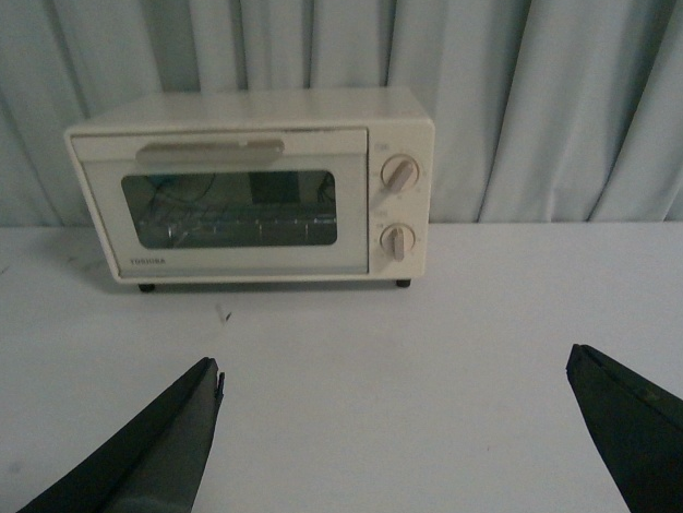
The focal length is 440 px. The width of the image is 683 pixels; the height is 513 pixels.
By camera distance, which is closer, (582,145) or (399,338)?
(399,338)

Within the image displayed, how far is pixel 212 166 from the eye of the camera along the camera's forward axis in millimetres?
440

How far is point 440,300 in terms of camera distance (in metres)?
0.529

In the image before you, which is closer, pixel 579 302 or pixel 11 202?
pixel 579 302

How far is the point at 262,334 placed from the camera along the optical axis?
0.473 m

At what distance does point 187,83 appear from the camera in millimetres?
567

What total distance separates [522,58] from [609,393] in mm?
543

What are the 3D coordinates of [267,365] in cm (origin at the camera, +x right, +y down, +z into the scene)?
(-7.4, 10.9, 43.6)

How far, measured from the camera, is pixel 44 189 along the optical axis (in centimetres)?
62.1

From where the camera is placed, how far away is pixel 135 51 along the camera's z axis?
53.0 centimetres

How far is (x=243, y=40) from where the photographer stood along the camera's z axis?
528mm

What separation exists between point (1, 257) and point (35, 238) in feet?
0.203

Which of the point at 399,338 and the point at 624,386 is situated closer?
the point at 624,386

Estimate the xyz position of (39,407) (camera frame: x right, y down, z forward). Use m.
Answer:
(-0.284, 0.143, 0.403)

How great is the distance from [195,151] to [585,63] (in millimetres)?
473

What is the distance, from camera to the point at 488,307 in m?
0.520

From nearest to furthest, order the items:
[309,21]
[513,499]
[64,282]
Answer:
1. [513,499]
2. [309,21]
3. [64,282]

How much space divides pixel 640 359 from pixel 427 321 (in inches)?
8.66

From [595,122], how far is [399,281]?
1.118ft

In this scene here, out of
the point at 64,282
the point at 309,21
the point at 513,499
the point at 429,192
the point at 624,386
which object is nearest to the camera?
the point at 624,386

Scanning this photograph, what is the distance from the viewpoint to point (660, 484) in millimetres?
75

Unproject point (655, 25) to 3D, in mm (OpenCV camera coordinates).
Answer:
(372, -274, 516)
